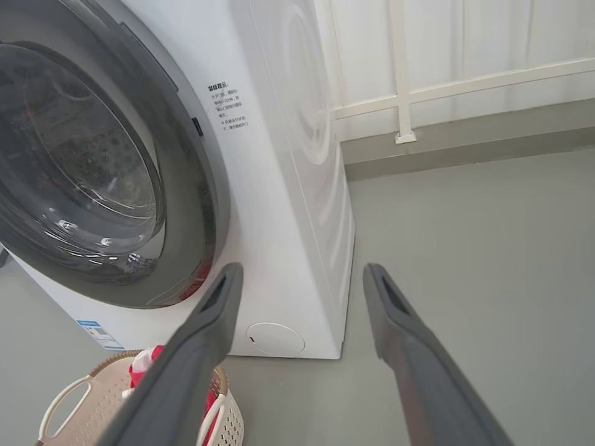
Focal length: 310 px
<question>I'd like the distance from the camera to pixel x=349, y=401. Report lengths in millimetres.</question>
<answer>Roughly 509 millimetres.</answer>
<question>Hey, which is nearer the camera, pixel x=352, y=427 or pixel x=266, y=147?</question>
<answer>The closer one is pixel x=266, y=147.</answer>
<question>Guess how far pixel x=120, y=74 is from the lens. Report lengths in millimetres.</question>
<answer>About 287 millimetres from the camera.</answer>
<question>Can you tell how far pixel x=497, y=134 is from the camera? Report lengths in millimetres.</question>
<answer>Roughly 1029 millimetres from the viewpoint.</answer>
